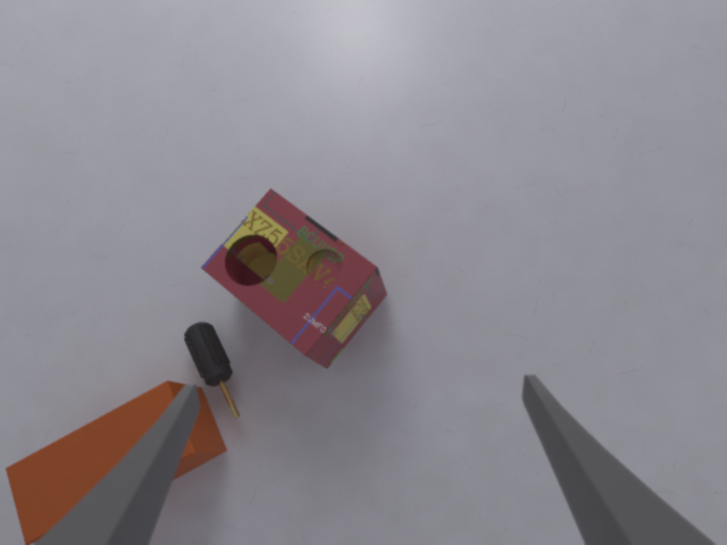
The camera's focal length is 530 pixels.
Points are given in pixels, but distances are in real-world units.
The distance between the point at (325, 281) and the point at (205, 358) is 4.8 in.
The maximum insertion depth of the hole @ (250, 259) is 1.6 in.
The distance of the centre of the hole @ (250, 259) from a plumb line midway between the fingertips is 5.8 in.
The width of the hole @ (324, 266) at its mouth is 1.0 in.
